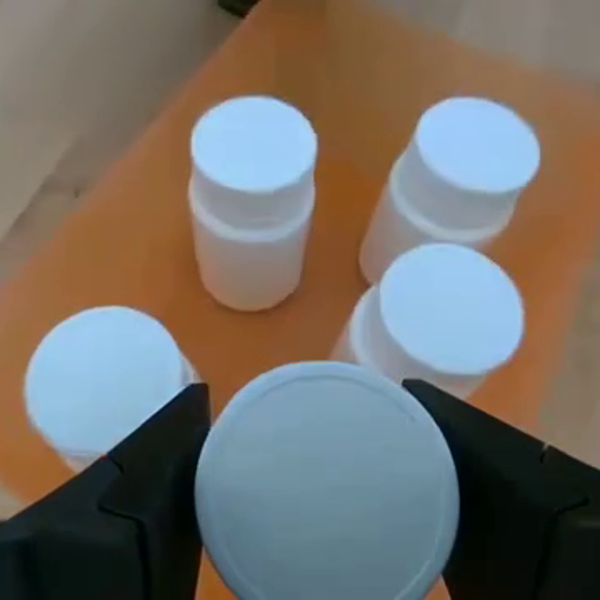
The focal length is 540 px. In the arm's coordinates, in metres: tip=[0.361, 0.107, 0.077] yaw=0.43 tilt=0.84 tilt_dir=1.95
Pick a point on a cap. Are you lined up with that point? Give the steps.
Cap: at (329, 475)
Where the gripper would land if lowered straight down: (300, 400)
Gap right in the image ≈ -0.001 m
Gap up in the image ≈ -0.021 m
Image right, in the arm's axes = (cos(yaw), sin(yaw)) = (cos(0.43), sin(0.43)) = (0.909, 0.417)
Image up, in the arm's axes = (-sin(yaw), cos(yaw)) = (-0.417, 0.909)
Move = gap right × image right + gap up × image up = -0.001 × (0.909, 0.417) + (-0.021) × (-0.417, 0.909) = (0.008, -0.020) m
New position = tip + move = (0.361, 0.107) + (0.008, -0.020) = (0.369, 0.087) m
Distance to move = √(0.008² + (-0.020)²) = 0.022 m
Lined up (within 0.02 m)? 0.022 ≥ 0.02, so no
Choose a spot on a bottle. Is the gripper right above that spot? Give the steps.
Bottle: at (105, 384)
Where the gripper would land if lowered straight down: (300, 400)
Gap right in the image ≈ -0.042 m
Gap up in the image ≈ 0.008 m
Image right, in the arm's axes = (cos(yaw), sin(yaw)) = (cos(0.43), sin(0.43)) = (0.909, 0.417)
Image up, in the arm's axes = (-sin(yaw), cos(yaw)) = (-0.417, 0.909)
Move = gap right × image right + gap up × image up = -0.042 × (0.909, 0.417) + 0.008 × (-0.417, 0.909) = (-0.042, -0.010) m
New position = tip + move = (0.361, 0.107) + (-0.042, -0.010) = (0.319, 0.097) m
Distance to move = √((-0.042)² + (-0.010)²) = 0.043 m
Lined up (within 0.02 m)? 0.043 ≥ 0.02, so no
